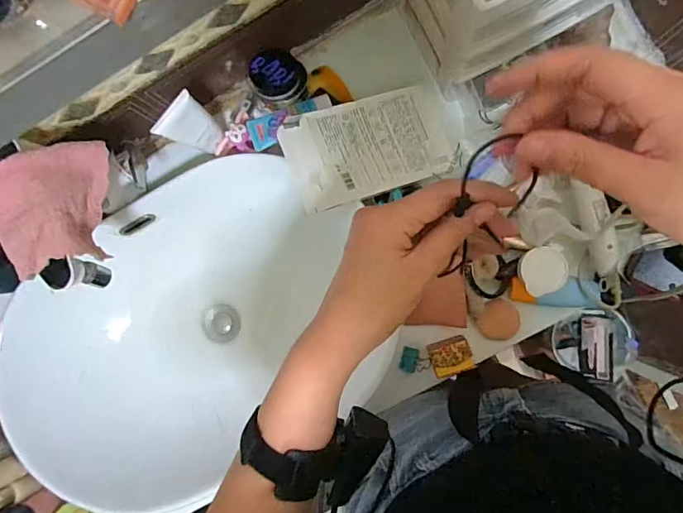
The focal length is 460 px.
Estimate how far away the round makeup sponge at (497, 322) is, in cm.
62.3
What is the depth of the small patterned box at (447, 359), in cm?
60.8
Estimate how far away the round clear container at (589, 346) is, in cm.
118.4
